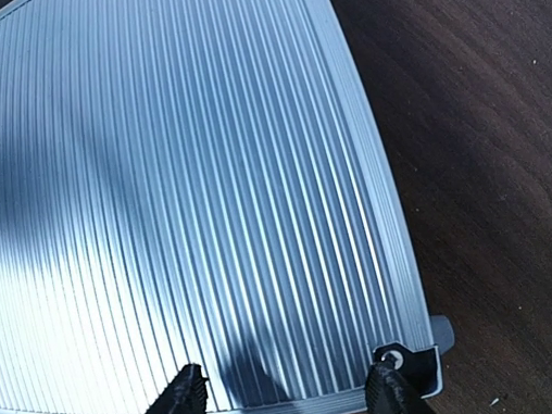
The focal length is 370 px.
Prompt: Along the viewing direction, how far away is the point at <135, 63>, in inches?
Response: 4.6in

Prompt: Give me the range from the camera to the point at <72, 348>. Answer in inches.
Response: 4.4in

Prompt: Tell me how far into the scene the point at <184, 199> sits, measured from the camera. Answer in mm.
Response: 110mm

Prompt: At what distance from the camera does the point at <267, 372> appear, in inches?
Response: 4.0in

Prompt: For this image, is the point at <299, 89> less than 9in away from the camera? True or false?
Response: true

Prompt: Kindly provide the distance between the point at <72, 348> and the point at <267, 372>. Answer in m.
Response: 0.071m

